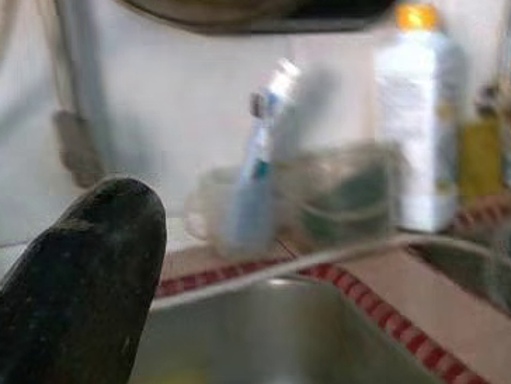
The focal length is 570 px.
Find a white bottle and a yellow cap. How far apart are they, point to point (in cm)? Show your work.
White bottle: at (419, 68), depth: about 53.7 cm
Yellow cap: at (413, 17), depth: about 55.0 cm
Offset in the image plane: about 5.2 cm
Depth offset = 55.0 - 53.7 = 1.3 cm
Total distance = sqrt(offset in the image plane^2 + depth offset^2) = sqrt(5.2^2 + 1.3^2) = 5.4 cm
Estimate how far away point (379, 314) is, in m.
0.443
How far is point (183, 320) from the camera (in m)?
0.496
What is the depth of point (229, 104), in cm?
56.5
